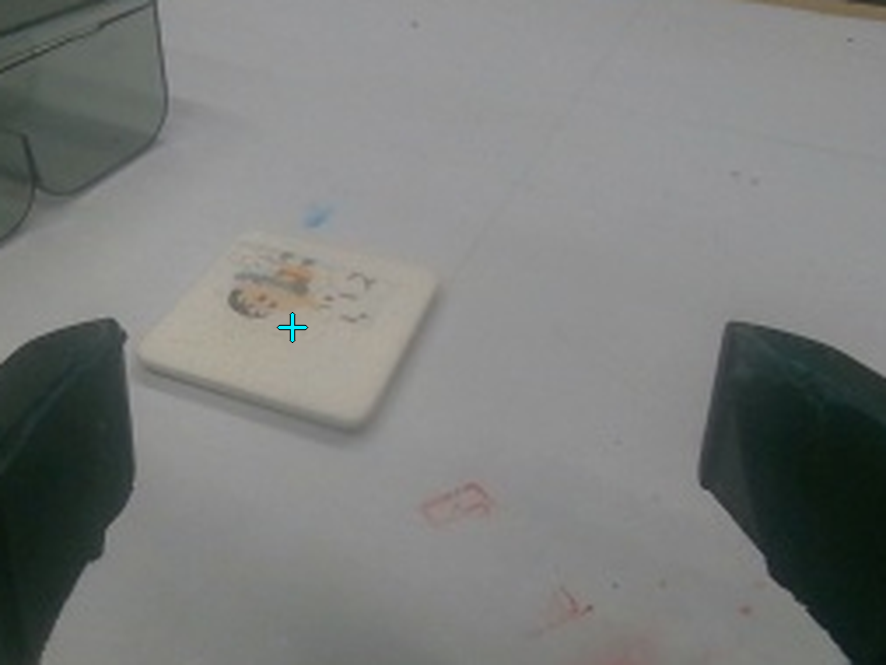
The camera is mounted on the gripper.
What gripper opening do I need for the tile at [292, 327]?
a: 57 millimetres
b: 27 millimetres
a
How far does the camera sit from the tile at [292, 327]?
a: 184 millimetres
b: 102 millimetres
a
